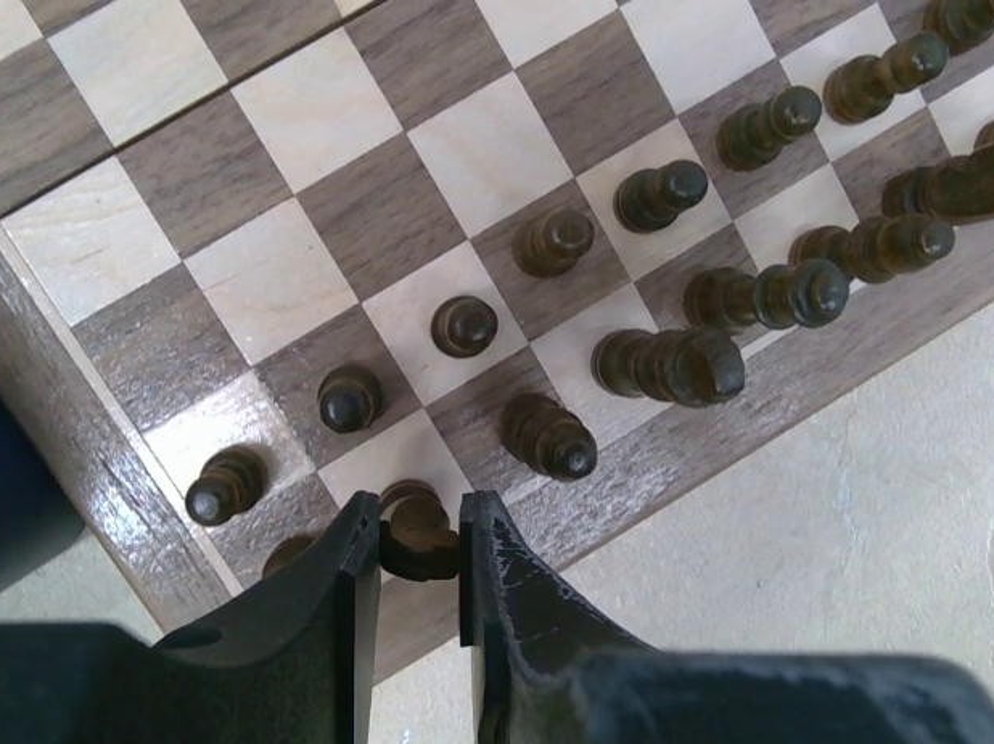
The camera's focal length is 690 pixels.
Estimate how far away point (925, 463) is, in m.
0.214
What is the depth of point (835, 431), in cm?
21.0
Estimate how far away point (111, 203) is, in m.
0.160
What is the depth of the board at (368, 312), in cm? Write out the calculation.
Actual size ≈ 25.1 cm
Edges: (14, 411), (970, 144)
Size in pixels = sqrt((970 - 14)^2 + (411 - 144)^2) = 993 px
Distance = focal length * actual size / size in pixels = 690 * 25.1 / 993 = 17.4 cm
